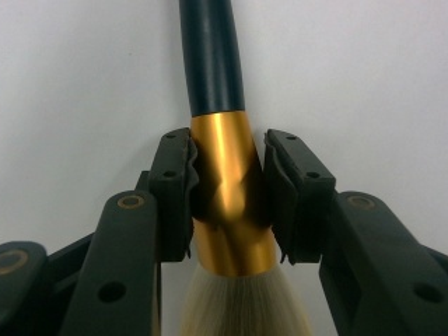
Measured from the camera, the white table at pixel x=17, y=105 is 10.2 centimeters away.
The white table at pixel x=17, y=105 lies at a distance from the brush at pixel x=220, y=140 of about 7.3 centimeters.
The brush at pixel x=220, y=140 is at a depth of 9.0 centimeters.
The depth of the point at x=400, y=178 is 11.9 centimeters.
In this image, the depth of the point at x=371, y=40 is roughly 11.0 centimeters.
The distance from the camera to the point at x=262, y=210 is 9.4 centimeters.
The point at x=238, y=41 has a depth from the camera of 10.6 centimeters.
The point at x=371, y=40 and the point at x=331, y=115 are 3.0 centimeters apart.
